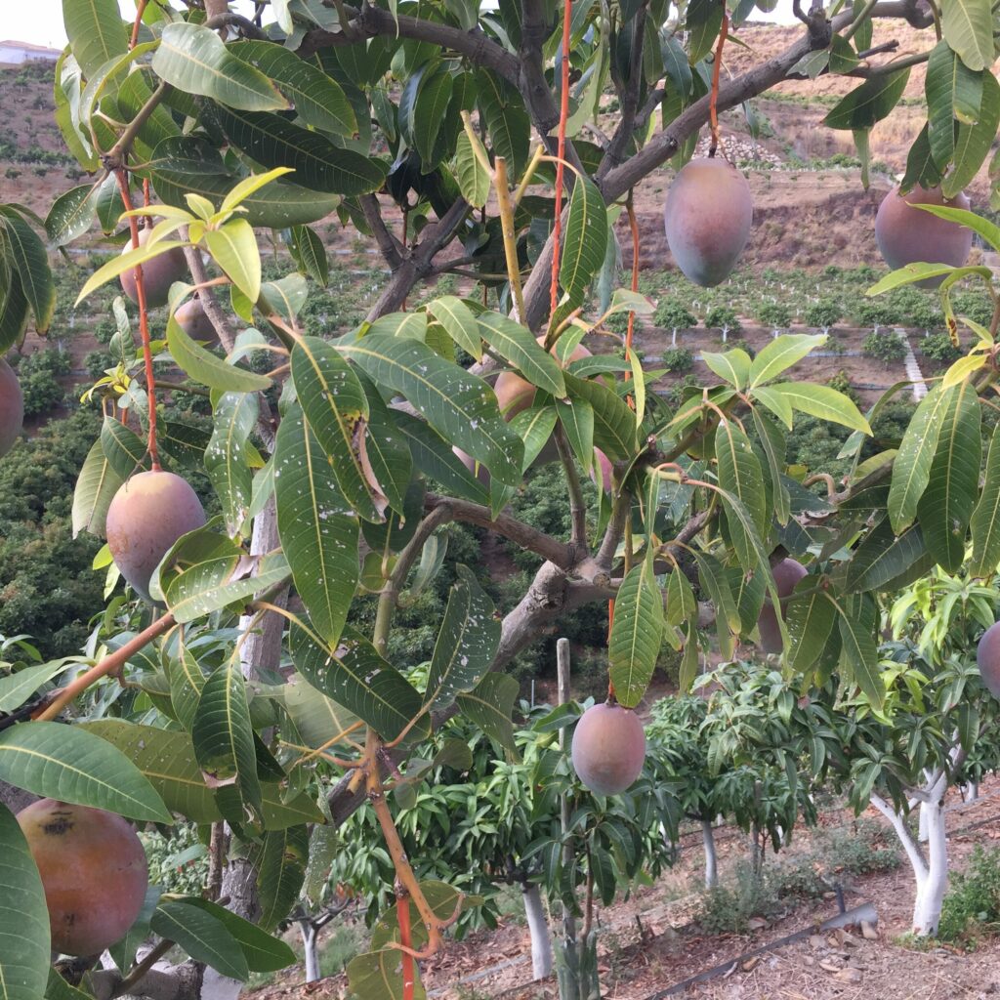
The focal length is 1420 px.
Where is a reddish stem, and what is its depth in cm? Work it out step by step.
Position in the image: (142, 322)
Edges: (121, 169), (157, 469)
Size in the image = √((157 − 121)² + (469 − 169)²) = 302 px
Actual size ≈ 25.9 cm
Depth = focal length × actual size / size in the image = 1420 × 25.9 / 302 = 121.8 cm
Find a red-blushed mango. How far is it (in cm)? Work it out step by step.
Position in the image: (85, 873)
Edges: (63, 803), (109, 945)
Size in the image = √((109 − 63)² + (945 − 803)²) = 149 px
Actual size ≈ 11.6 cm
Depth = focal length × actual size / size in the image = 1420 × 11.6 / 149 = 110.6 cm
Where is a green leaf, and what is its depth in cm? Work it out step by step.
Position in the image: (314, 528)
Edges: (290, 414), (338, 638)
Size in the image = √((338 − 290)² + (638 − 414)²) = 229 px
Actual size ≈ 17.0 cm
Depth = focal length × actual size / size in the image = 1420 × 17.0 / 229 = 105.4 cm
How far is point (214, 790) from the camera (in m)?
1.20
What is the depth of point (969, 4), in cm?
143.1
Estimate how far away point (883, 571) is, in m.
1.48
